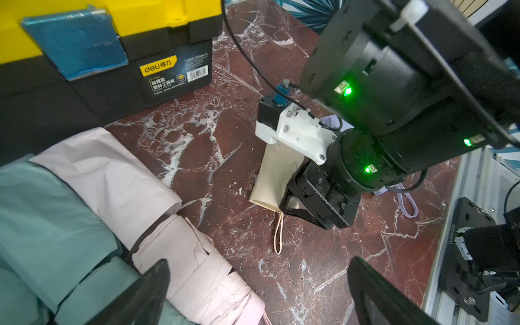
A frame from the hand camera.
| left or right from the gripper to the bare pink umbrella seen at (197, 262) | left |
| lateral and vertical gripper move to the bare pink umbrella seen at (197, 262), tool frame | 2.8 inches left / 3.9 inches down |
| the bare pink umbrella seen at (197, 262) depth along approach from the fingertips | 2.9 inches |
